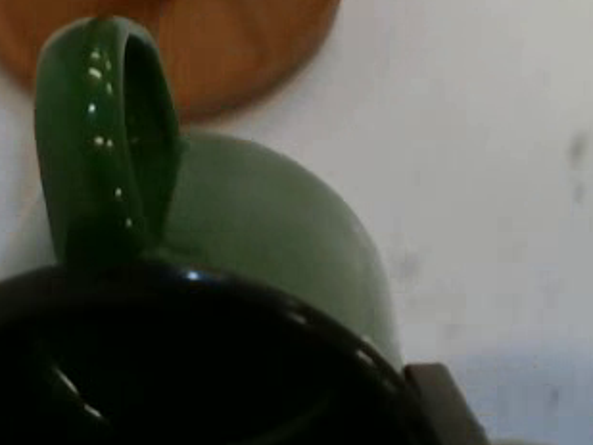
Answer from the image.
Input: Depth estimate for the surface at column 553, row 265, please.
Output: The camera is 15 in from the surface at column 553, row 265.
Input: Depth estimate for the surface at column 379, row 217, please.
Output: The camera is 15 in from the surface at column 379, row 217.
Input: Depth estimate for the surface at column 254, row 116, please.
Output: The camera is 16 in from the surface at column 254, row 116.
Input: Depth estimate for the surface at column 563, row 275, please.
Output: The camera is 15 in from the surface at column 563, row 275.
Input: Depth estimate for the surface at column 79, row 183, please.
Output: The camera is 6 in from the surface at column 79, row 183.
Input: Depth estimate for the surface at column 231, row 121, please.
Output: The camera is 16 in from the surface at column 231, row 121.
